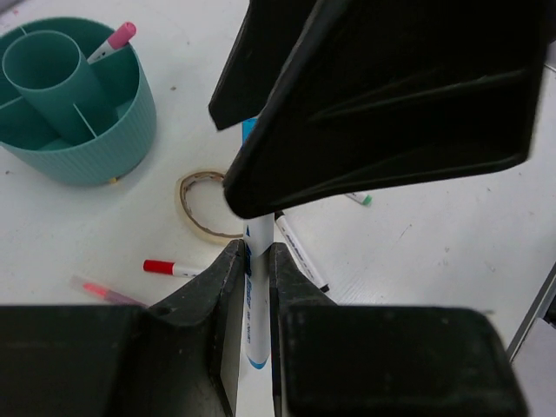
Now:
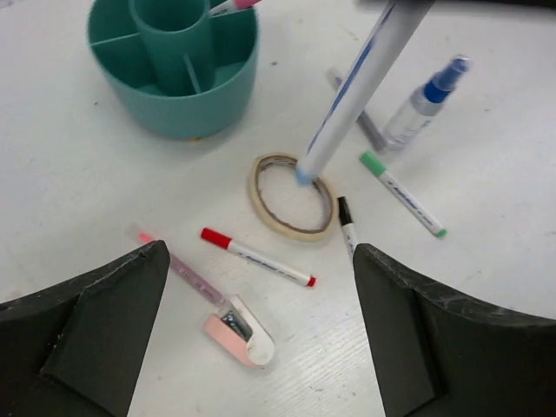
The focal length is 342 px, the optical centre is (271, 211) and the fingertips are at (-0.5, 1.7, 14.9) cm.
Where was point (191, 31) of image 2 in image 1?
[72, 81]
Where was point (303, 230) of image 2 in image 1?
[237, 235]
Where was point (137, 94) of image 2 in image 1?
[41, 153]
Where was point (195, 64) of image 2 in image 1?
[84, 110]
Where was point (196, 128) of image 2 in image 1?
[111, 168]
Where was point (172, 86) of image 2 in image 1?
[74, 136]
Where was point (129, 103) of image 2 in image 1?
[38, 164]
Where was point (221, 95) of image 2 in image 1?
[121, 132]
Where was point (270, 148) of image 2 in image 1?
[189, 167]
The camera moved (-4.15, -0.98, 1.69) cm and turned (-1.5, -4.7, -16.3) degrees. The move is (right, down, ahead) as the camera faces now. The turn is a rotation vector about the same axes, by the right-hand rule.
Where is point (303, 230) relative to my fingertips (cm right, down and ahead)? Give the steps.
Match in image 1: (237, 235)
Lens distortion: small
Without the rotation = (237, 235) rotated by (1.5, 4.7, 16.3) degrees = (261, 220)
Disparity in x = 261 − 303 = -42 px
Pixels from centre = 261 − 271 = -10 px
Depth = (focal length × move right − pixels from centre × move ahead) ÷ disparity = (342 × (-4.15) − (-10) × 1.69) ÷ (-42) = (-1419.3 − (-16.9)) ÷ (-42) = -1402.4 ÷ (-42) = 33.4 cm
Right of the camera = (x − centre x) × depth ÷ focal length = (303 − 271) × 33.4 ÷ 342 = 3.1 cm
Down from the camera = (y − centre y) × depth ÷ focal length = (230 − 211) × 33.4 ÷ 342 = 1.9 cm
From the fingertips = (right, down, depth) − fingertips = (3.1, 1.9, 33.4) − (-0.5, 1.7, 14.9) = (3.6, 0.2, 18.5) cm
Would closing now pinch that exact spot? no
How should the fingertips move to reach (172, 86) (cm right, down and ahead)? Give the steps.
Match in image 1: (74, 136)
Lens distortion: small
Without the rotation = (74, 136) rotated by (1.5, 4.7, 16.3) degrees = (137, 83)
Disparity in x = 137 − 172 = -35 px
Pixels from centre = 137 − 271 = -134 px
Depth = (focal length × move right − pixels from centre × move ahead) ÷ disparity = (342 × (-4.15) − (-134) × 1.69) ÷ (-35) = (-1419.3 − (-226.46)) ÷ (-35) = -1192.84 ÷ (-35) = 34.1 cm
Right of the camera = (x − centre x) × depth ÷ focal length = (172 − 271) × 34.1 ÷ 342 = -9.9 cm
Down from the camera = (y − centre y) × depth ÷ focal length = (86 − 211) × 34.1 ÷ 342 = -12.5 cm
From the fingertips = (right, down, depth) − fingertips = (-9.9, -12.5, 34.1) − (-0.5, 1.7, 14.9) = (-9.4, -14.2, 19.2) cm
Would closing now pinch that exact spot? no
